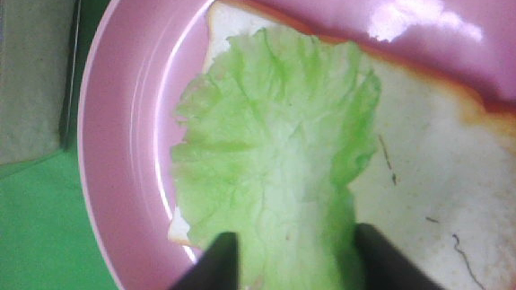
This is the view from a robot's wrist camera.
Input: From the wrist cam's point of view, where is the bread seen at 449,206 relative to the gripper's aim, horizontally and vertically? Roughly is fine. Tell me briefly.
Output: Roughly 5 cm to the right and 0 cm up.
